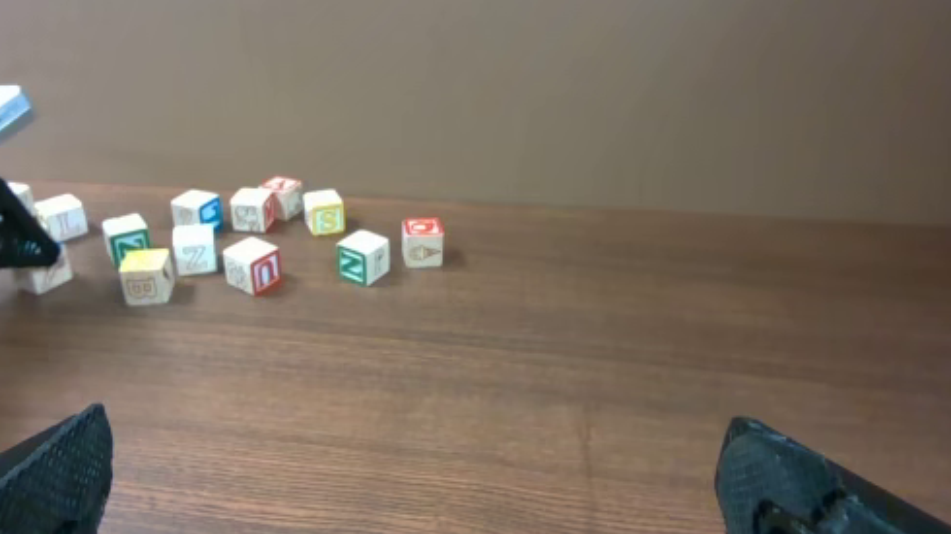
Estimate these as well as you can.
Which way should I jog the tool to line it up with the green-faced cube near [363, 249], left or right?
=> left
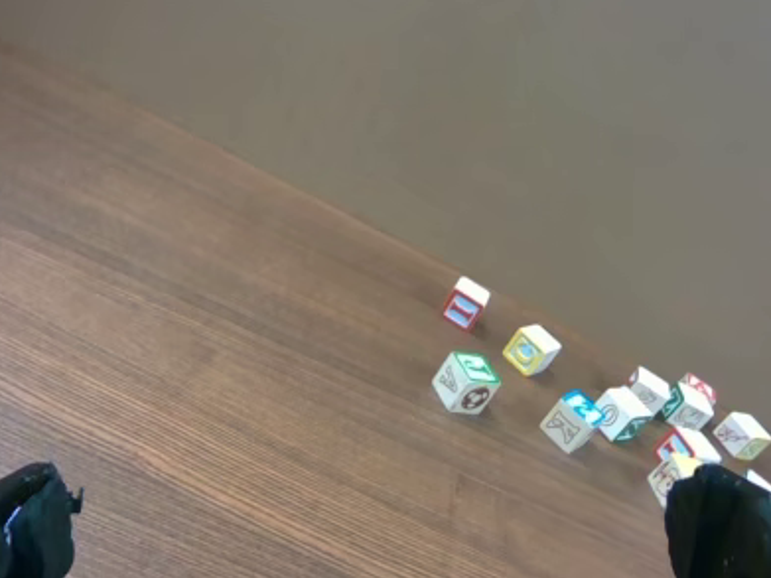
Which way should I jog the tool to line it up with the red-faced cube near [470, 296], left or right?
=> right
